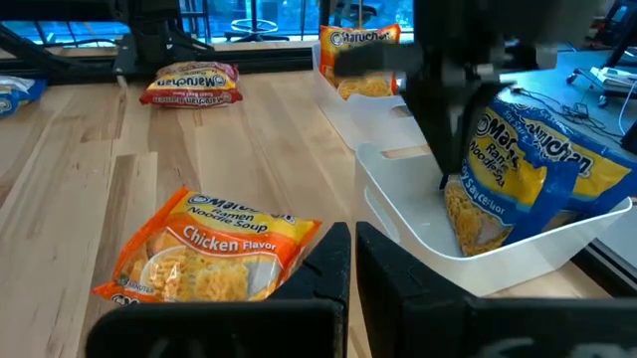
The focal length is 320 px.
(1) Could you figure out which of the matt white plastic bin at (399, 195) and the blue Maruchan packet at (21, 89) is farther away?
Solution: the blue Maruchan packet
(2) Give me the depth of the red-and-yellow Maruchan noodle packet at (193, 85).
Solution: 45.9 centimetres
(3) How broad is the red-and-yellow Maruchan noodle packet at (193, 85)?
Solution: 11.5 centimetres
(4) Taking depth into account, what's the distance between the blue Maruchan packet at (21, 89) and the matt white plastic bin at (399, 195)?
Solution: 50.1 centimetres
